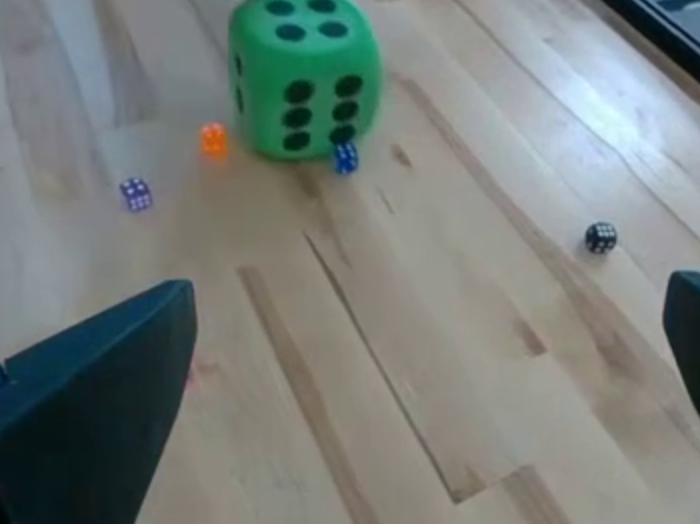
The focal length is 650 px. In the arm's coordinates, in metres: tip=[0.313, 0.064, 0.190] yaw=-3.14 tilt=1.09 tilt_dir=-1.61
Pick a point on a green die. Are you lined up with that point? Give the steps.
Green die: at (305, 73)
Going straight down, the gripper lands: below the picture
Error right in the picture: about -0.044 m
Error up in the picture: about 0.218 m
Picture right, in the arm's axes = (cos(yaw), sin(yaw)) = (cos(-3.14), sin(-3.14)) = (-1.000, -0.002)
Picture up, in the arm's axes = (-sin(yaw), cos(yaw)) = (0.002, -1.000)
Move = error right * picture right + error up * picture up = -0.044 * (-1.000, -0.002) + 0.218 * (0.002, -1.000) = (0.044, -0.218) m
Goal = tip + move = (0.313, 0.064) + (0.044, -0.218) = (0.357, -0.154) m
Length of the move = sqrt(0.044^2 + (-0.218)^2) = 0.222 m
Lined up (within 0.02 m)? 0.222 >= 0.02, so no
